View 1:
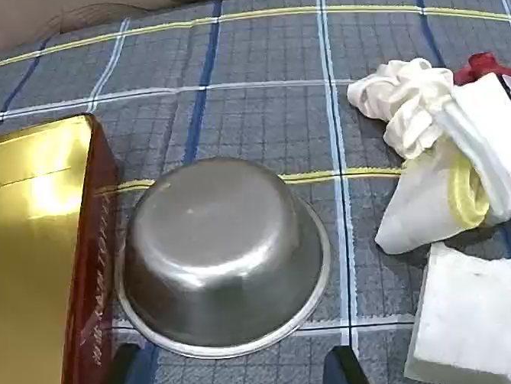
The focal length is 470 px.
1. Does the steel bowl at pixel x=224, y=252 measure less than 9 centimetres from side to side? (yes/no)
no
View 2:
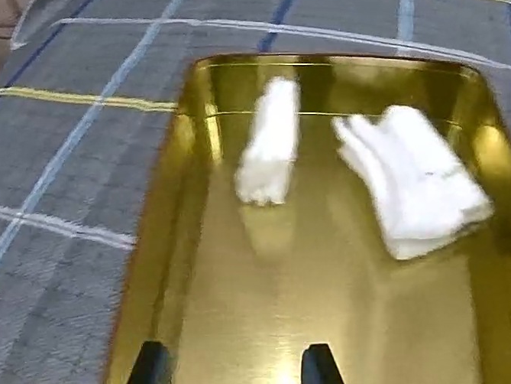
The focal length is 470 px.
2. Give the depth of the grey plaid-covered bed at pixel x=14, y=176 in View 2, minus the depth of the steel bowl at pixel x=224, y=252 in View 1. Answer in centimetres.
6.4 centimetres
